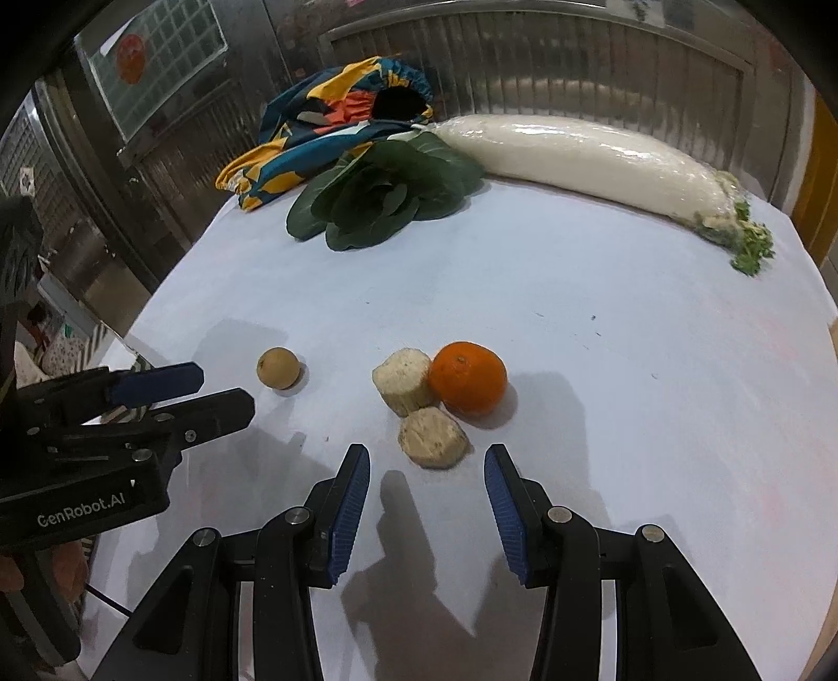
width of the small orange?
approximately 3.2 centimeters
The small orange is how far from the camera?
approximately 12.6 centimeters
